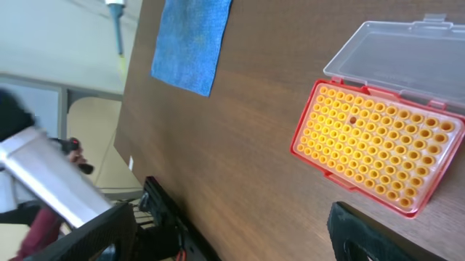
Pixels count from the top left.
Prompt: Robot self-check: advance 230 millimeters in gripper direction; still short of the tip box at pixel (378, 153)?
[A] No [B] Yes
Response: A

Prompt: Where does the tip box at pixel (378, 153) sit, left or right, with respect to the gripper?
[A] right [B] left
Response: A

